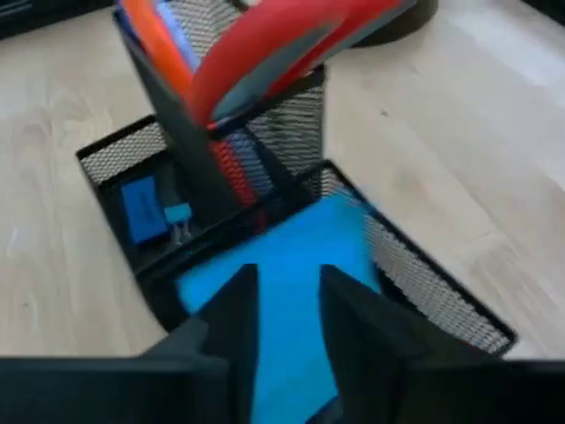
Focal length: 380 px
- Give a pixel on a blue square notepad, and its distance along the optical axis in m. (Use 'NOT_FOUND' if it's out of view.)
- (277, 283), 0.160 m
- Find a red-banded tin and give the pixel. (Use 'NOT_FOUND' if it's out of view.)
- NOT_FOUND
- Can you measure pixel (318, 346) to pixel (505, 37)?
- roughly 0.291 m
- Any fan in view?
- nope
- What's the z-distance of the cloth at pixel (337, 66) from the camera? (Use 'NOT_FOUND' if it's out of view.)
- NOT_FOUND
